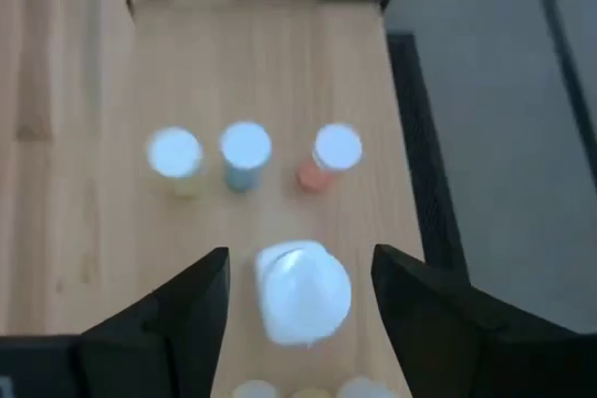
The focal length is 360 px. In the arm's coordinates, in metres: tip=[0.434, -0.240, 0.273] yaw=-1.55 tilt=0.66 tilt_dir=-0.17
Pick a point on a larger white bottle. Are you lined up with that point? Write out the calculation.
Larger white bottle: at (295, 293)
Going straight down, the gripper lands at: (274, 276)
Error right in the image ~ 0.009 m
Error up in the image ~ -0.008 m
Image right, in the arm's axes = (cos(yaw), sin(yaw)) = (cos(-1.55), sin(-1.55)) = (0.021, -1.000)
Image up, in the arm's axes = (-sin(yaw), cos(yaw)) = (1.000, 0.021)
Move = error right * image right + error up * image up = 0.009 * (0.021, -1.000) + (-0.008) * (1.000, 0.021) = (-0.008, -0.009) m
Goal = tip + move = (0.434, -0.240) + (-0.008, -0.009) = (0.426, -0.249) m
Distance to move = sqrt((-0.008)**2 + (-0.009)**2) = 0.012 m
Lined up (within 0.02 m)? 0.012 < 0.02, so yes
